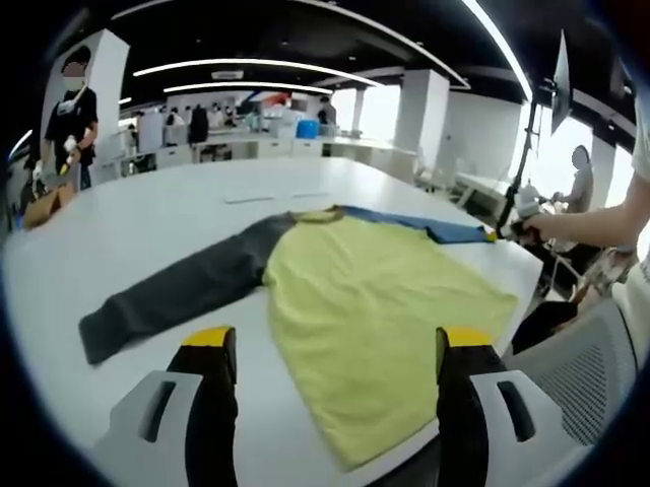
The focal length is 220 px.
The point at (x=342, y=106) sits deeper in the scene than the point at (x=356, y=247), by 500.9 cm.
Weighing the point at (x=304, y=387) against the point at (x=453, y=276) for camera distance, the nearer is the point at (x=304, y=387).
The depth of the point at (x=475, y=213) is 212.9 cm.
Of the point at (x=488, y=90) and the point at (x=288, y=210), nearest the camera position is the point at (x=288, y=210).
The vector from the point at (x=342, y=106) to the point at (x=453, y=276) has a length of 641.6 cm.
